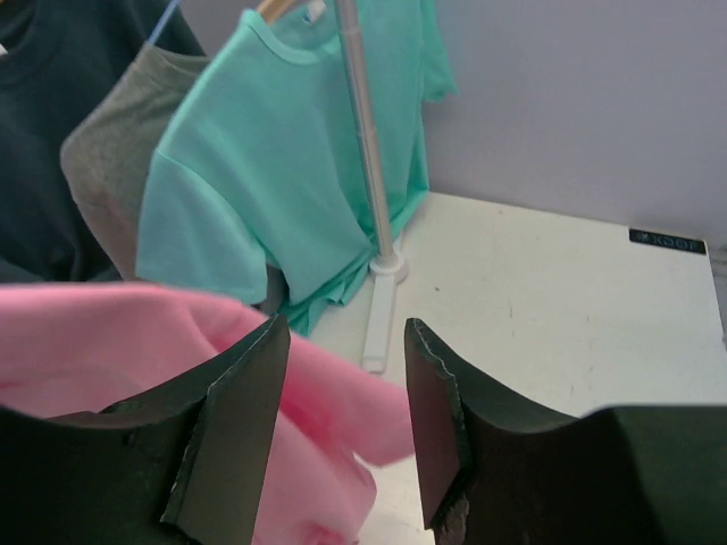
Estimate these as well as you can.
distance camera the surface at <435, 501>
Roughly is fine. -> 0.09 m
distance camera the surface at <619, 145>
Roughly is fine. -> 0.64 m
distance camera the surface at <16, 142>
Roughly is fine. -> 0.51 m
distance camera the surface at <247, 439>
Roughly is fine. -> 0.10 m
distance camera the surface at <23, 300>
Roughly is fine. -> 0.13 m
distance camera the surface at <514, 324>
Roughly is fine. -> 0.63 m
